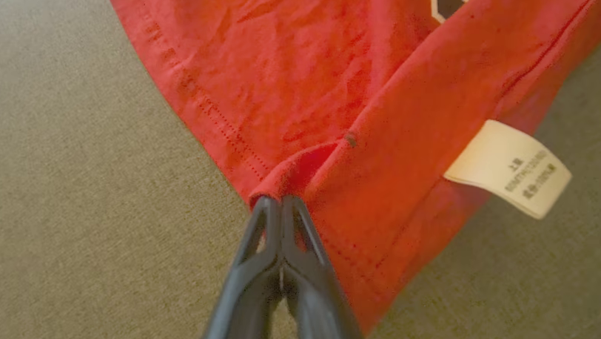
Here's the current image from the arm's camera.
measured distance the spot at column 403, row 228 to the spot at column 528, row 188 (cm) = 3.7
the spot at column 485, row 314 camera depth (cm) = 14.7
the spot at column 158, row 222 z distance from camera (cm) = 16.1
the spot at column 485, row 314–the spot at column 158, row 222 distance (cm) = 14.1
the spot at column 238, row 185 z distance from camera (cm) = 15.8
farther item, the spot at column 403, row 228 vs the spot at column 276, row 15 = spot at column 276, row 15
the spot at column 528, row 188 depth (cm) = 10.3
